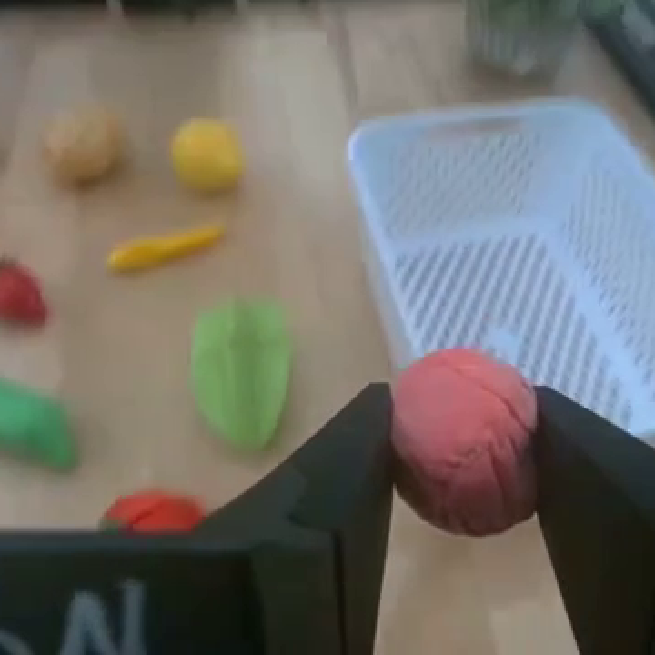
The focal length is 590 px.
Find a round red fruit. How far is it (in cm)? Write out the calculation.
Position in the image: (463, 439)
Edges: (464, 350), (464, 534)
Apparent size = 534 - 350 = 184 px
Actual size ~ 3.2 cm
Depth = focal length * actual size / apparent size = 590 * 3.2 / 184 = 10.3 cm
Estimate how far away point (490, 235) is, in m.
0.387
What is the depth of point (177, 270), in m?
0.358
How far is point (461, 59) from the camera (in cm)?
50.6
